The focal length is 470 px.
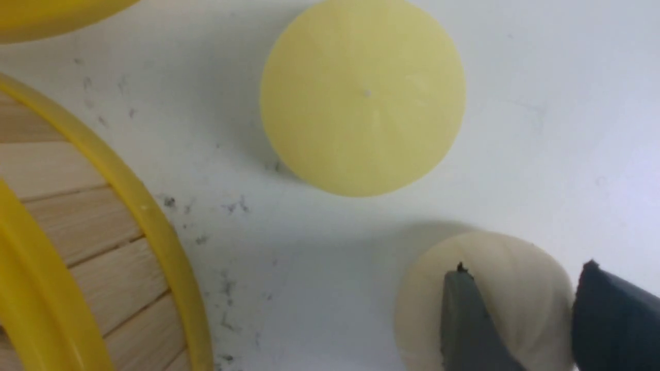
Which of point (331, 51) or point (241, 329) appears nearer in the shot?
point (331, 51)

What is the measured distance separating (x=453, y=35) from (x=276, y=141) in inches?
2.50

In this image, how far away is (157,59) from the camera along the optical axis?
0.149 m

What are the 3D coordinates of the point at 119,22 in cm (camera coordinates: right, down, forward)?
(-6.9, -5.4, 14.8)

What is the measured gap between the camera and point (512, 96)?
13.9 centimetres

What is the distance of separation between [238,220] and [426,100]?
0.241 feet

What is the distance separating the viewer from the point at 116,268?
0.122 meters

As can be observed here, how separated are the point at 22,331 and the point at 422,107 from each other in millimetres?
98

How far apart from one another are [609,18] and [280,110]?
0.321ft

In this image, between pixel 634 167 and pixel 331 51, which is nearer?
pixel 331 51

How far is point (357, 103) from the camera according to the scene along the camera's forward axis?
0.110 meters

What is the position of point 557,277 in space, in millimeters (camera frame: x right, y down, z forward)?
(56, 22, 121)

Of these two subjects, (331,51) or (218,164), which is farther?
(218,164)

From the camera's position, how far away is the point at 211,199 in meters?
0.153

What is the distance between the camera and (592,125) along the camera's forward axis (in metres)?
0.138

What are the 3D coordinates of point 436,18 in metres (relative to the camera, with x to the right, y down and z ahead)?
(0.028, -0.052, 0.138)

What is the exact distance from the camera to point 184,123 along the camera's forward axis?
151mm

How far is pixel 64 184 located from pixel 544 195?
0.441 feet

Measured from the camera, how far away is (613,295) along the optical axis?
0.094 meters

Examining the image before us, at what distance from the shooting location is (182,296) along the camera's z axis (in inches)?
5.67
